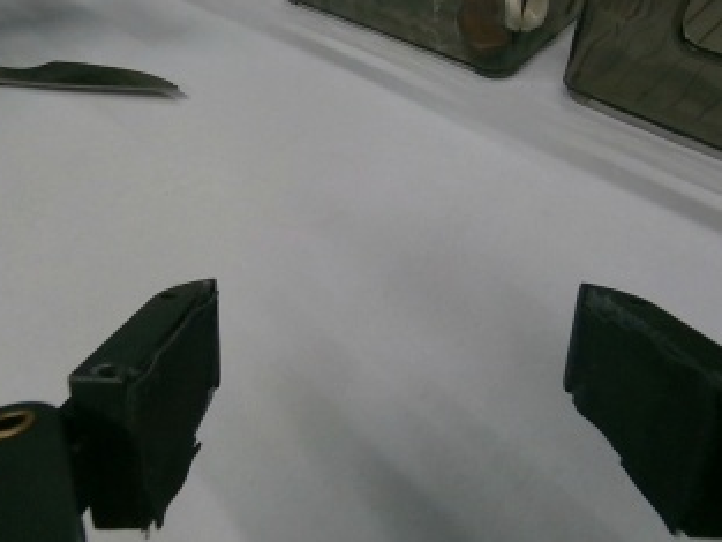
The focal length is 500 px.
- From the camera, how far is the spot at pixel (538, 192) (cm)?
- 17.4 cm
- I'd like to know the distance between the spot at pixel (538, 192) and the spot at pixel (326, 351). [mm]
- 91 mm
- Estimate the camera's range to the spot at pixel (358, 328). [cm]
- 15.2 cm
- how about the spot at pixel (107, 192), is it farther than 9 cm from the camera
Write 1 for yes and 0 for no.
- 1
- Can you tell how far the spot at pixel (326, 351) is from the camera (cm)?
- 14.9 cm
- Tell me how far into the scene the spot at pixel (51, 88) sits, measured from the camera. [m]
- 0.263 m
